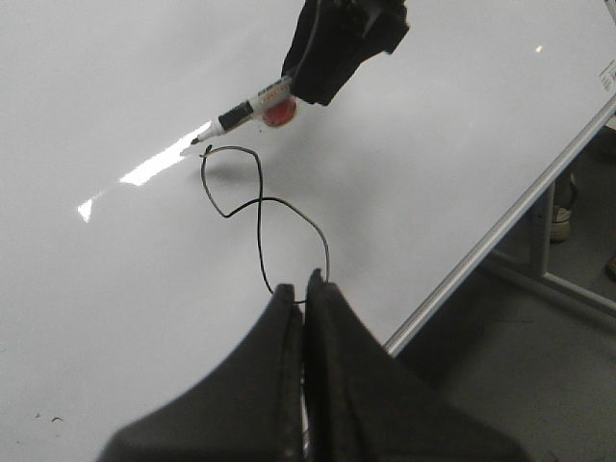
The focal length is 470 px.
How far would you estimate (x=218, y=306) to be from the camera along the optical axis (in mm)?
393

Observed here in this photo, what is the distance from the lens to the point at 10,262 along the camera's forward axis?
0.333m

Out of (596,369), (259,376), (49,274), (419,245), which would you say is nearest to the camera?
(259,376)

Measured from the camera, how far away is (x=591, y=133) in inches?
23.81

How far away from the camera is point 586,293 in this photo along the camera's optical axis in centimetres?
113.8

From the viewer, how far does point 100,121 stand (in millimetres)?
365

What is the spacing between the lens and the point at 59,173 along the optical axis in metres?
0.350

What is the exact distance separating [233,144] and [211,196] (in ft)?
0.164

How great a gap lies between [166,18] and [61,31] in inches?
3.19

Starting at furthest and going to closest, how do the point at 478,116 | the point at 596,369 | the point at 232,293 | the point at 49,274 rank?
the point at 596,369 > the point at 478,116 > the point at 232,293 > the point at 49,274

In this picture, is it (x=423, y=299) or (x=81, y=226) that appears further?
(x=423, y=299)

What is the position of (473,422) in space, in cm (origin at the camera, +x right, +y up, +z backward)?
(2.2, -2.9, -6.5)

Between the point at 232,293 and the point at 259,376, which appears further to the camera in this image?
the point at 232,293

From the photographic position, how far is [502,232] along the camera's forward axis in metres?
0.537

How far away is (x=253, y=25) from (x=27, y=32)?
0.585 feet

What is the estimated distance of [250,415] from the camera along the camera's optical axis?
6.2 cm

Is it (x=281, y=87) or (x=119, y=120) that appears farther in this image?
(x=119, y=120)

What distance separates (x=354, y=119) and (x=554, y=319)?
3.189 feet

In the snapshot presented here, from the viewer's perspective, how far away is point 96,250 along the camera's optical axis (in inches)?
14.09

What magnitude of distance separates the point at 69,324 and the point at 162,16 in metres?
0.252

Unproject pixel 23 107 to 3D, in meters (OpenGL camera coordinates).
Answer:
(-0.205, 0.074, -0.343)

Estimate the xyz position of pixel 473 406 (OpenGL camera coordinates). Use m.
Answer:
(0.368, -0.441, -1.066)

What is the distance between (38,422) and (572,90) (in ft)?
2.136
